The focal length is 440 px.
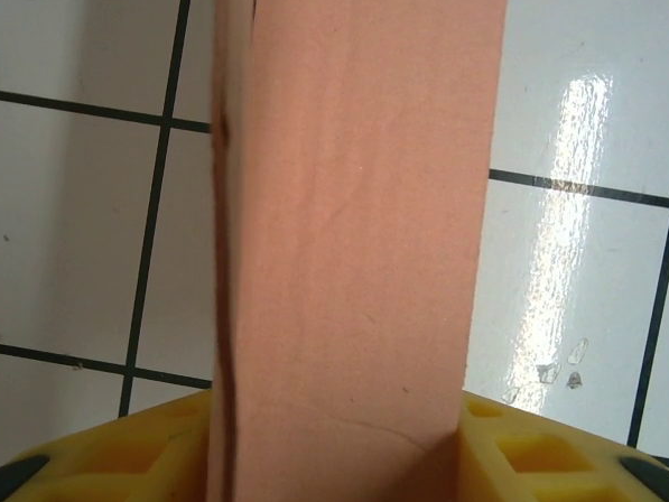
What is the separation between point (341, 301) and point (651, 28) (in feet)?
0.59

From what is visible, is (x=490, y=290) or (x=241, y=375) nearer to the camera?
(x=241, y=375)

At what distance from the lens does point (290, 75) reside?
0.07 metres

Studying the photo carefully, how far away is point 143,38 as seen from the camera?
16.9cm

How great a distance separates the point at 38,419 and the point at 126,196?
0.319 ft

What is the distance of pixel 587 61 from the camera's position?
0.17m

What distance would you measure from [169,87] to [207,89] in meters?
0.01

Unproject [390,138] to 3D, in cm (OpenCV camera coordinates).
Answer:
(0.9, -1.7, 6.9)

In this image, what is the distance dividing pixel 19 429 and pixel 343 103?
0.632 feet

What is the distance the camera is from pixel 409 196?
0.229 feet

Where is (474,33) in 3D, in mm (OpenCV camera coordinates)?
(22, -34, 69)

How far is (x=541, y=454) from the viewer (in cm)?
7.2

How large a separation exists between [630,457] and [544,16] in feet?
0.53

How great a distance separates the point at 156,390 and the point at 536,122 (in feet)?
0.60

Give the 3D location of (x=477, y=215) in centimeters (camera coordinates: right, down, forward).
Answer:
(2.3, -0.6, 7.1)

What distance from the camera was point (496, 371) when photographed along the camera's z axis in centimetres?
17.4

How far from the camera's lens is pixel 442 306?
7.1 centimetres

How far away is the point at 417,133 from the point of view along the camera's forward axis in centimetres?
6.9

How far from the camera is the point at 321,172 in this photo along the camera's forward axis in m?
0.07
